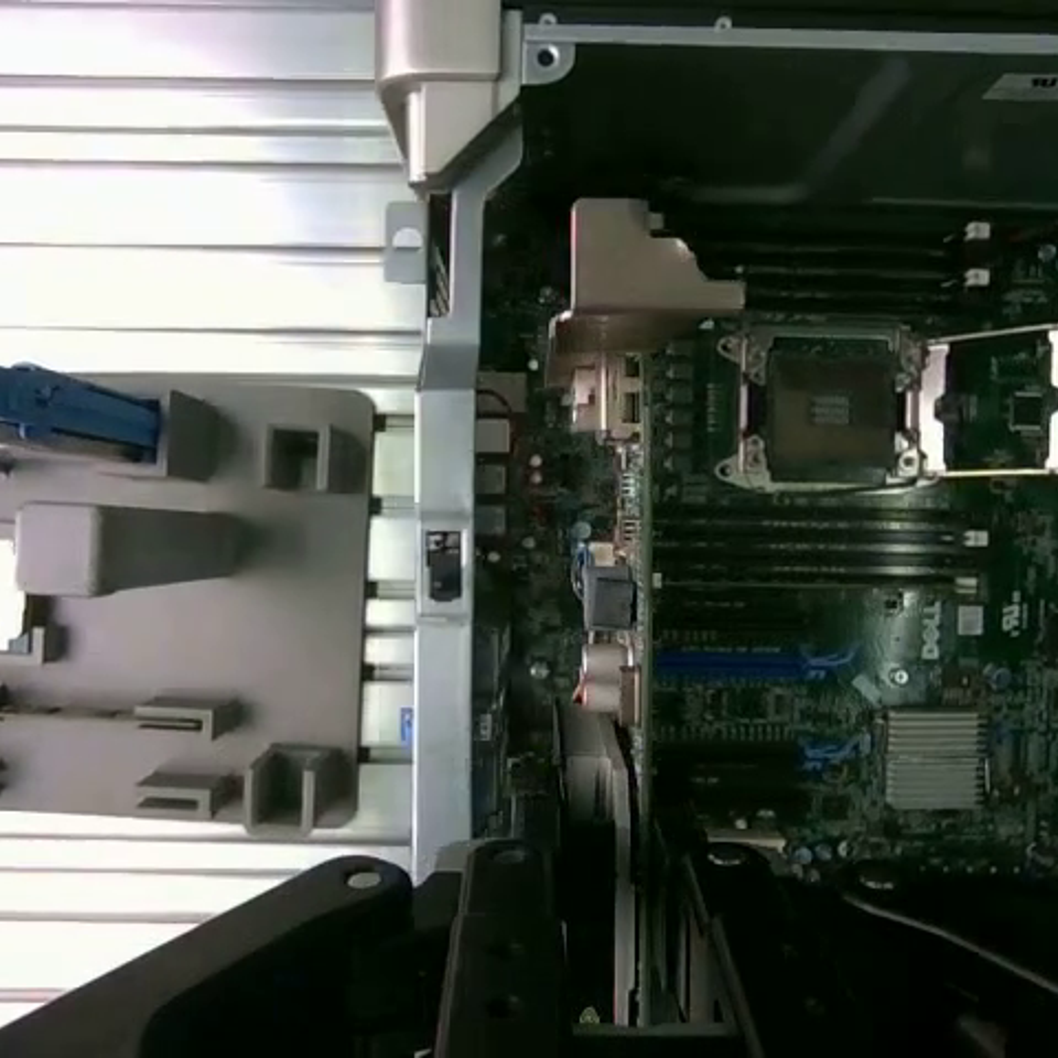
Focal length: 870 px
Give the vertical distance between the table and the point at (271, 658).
Its height is 0.0 centimetres.
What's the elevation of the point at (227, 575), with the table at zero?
Its height is 0.0 centimetres.
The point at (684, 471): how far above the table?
Its height is 1.9 centimetres.
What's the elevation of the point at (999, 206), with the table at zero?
Its height is 2.4 centimetres.
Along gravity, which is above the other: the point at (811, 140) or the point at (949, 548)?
The point at (811, 140) is higher.
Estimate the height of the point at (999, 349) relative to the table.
It's 1.5 centimetres up.
